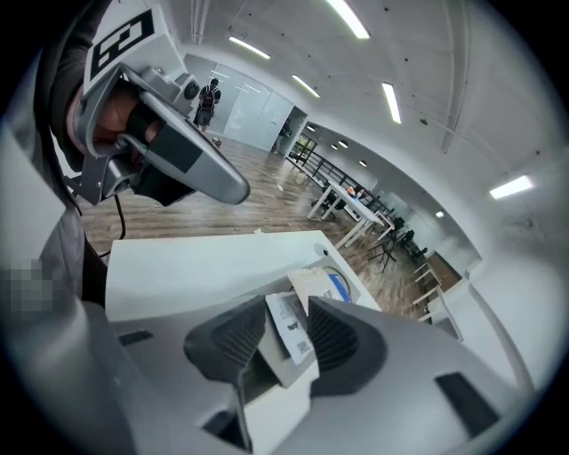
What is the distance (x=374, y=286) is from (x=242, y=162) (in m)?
3.678

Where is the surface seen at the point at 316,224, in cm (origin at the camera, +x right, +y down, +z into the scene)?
(54.1, -11.8, 235.5)

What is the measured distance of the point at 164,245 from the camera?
0.623ft

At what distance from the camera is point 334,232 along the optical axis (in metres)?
2.520

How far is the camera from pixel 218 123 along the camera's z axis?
11.860 feet

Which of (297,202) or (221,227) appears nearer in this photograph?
(221,227)

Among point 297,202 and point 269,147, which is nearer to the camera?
point 297,202

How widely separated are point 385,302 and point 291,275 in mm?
2458

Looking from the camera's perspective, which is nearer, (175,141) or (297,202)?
(175,141)

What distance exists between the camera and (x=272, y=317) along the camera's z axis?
0.143 metres

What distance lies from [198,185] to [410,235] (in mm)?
7212

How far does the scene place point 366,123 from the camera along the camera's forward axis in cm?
327.2

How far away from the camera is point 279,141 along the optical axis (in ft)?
16.823

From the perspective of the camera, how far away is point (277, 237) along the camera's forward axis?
0.369 m

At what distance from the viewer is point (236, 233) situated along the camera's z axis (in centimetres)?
132.6

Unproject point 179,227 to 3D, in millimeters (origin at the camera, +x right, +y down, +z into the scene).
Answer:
(-953, -36, 1020)

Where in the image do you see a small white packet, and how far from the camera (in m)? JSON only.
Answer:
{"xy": [292, 333], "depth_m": 0.128}

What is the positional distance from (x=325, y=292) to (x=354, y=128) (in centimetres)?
544.6
